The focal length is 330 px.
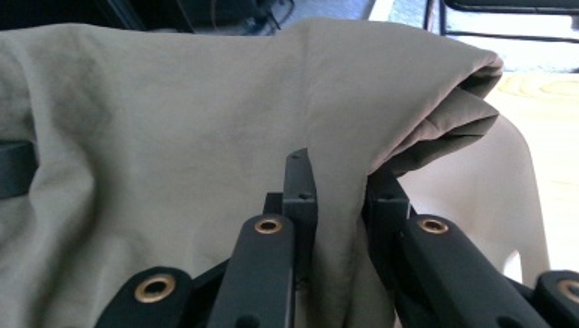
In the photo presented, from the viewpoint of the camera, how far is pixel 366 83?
0.087m

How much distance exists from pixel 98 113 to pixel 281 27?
155.0 centimetres

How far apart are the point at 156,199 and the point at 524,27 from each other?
1.426m

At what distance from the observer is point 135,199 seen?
0.520 ft

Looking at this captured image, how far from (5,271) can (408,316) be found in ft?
0.498

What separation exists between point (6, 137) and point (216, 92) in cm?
9.0

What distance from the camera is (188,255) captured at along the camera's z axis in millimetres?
138

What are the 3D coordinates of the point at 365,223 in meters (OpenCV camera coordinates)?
(0.019, 0.015, 0.080)

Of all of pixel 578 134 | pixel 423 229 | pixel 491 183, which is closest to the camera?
pixel 423 229

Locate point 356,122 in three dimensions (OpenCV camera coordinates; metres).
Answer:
(0.017, -0.011, 0.082)

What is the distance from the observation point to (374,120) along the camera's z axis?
80 millimetres

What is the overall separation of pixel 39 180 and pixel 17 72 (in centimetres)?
4.7

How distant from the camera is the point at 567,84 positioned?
0.249 m

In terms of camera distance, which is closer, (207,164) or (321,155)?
(321,155)

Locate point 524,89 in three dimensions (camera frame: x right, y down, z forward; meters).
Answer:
(0.191, -0.061, 0.257)

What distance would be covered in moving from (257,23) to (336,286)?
1693 mm

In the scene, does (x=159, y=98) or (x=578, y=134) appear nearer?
(x=159, y=98)

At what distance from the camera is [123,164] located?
0.163m

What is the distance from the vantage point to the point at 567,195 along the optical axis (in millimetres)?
200

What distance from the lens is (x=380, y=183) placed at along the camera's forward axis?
0.081 metres

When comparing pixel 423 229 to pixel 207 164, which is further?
pixel 207 164

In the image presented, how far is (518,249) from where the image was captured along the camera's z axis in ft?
0.593

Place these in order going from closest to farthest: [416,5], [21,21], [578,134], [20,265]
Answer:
[20,265] < [578,134] < [21,21] < [416,5]
